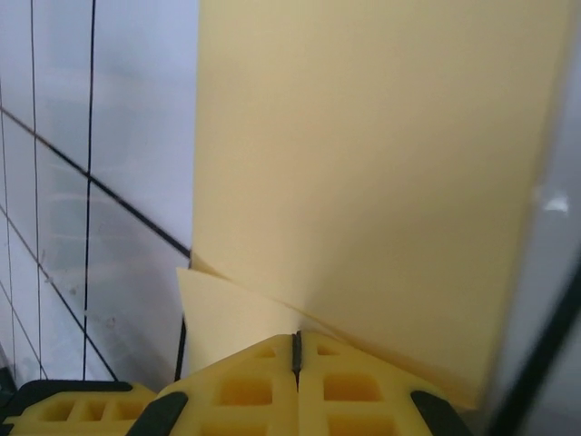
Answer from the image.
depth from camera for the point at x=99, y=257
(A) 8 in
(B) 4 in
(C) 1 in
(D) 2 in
(A)
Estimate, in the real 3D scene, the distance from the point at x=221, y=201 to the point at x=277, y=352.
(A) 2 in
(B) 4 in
(A)
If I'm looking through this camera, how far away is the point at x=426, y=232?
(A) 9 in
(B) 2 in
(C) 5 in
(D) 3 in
(D)
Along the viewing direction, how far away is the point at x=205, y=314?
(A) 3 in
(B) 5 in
(B)
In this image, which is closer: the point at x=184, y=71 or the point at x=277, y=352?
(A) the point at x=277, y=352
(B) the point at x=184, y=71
(A)
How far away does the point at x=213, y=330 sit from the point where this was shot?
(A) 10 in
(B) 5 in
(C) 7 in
(B)
